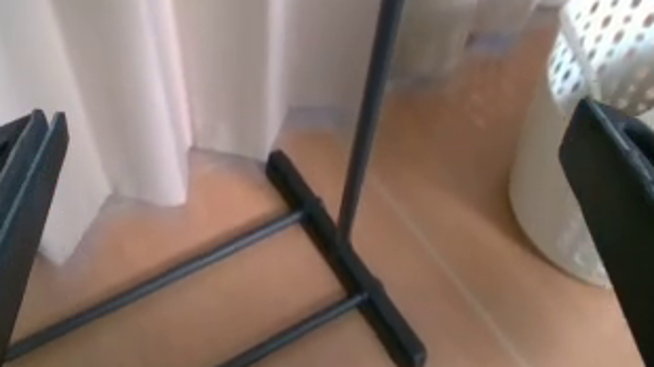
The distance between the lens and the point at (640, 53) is 112.6 cm.
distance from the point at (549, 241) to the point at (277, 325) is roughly 42.5 cm
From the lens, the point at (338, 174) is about 116.6 cm away.
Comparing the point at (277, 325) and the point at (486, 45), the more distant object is the point at (486, 45).
